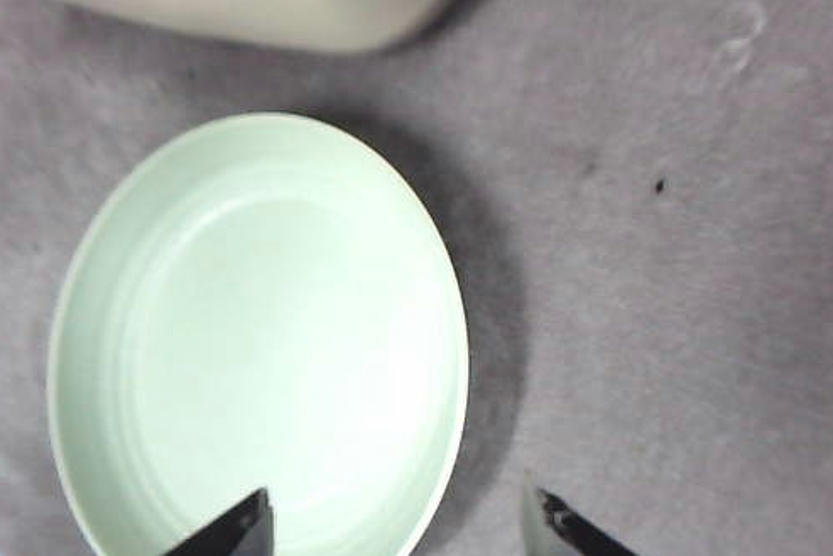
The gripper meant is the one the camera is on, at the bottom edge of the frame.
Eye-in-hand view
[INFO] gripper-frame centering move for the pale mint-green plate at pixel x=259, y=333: left: 5.9 centimeters; down: 3.0 centimeters
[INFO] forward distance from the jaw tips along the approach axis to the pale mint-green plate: 19.1 centimeters
